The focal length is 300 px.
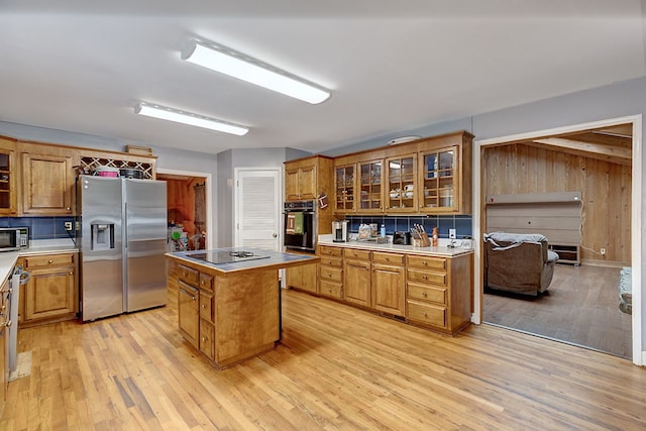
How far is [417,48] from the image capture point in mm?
2092

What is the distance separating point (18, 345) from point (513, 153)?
9.93 m

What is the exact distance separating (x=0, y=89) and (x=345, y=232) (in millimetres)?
3993

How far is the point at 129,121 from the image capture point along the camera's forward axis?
12.1 ft

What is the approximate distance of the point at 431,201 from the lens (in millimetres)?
3682

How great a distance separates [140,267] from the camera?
3953 mm

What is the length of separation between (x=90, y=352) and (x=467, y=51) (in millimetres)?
4073

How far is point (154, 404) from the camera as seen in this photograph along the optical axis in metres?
2.02

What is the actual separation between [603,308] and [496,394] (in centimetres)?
307

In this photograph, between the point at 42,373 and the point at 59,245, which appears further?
the point at 59,245

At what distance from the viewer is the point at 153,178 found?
4.55 meters

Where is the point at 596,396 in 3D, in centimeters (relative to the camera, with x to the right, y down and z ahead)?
(190, 126, 208)

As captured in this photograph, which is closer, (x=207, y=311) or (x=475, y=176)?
(x=207, y=311)

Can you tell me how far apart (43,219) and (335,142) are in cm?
420

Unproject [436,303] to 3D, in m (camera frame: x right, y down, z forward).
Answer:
(1.21, 0.94, 3.18)

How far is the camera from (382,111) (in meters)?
3.42

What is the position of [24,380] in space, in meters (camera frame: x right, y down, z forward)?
(-2.30, 1.27, 2.30)

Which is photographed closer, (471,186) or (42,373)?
(42,373)

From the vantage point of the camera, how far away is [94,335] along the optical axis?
10.4ft

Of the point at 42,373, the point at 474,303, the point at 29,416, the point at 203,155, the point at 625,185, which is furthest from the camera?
the point at 625,185

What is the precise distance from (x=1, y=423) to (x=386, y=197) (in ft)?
12.9

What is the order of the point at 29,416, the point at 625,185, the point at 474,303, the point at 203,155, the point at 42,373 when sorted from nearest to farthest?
the point at 29,416 < the point at 42,373 < the point at 474,303 < the point at 203,155 < the point at 625,185

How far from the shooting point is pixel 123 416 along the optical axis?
1896 millimetres
